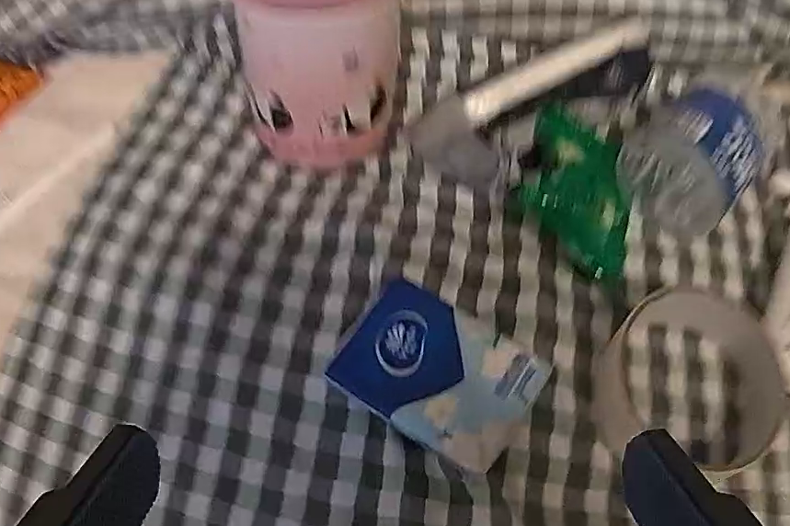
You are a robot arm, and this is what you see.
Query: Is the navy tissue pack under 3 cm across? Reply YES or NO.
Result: NO
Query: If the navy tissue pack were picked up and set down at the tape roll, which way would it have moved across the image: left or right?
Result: right
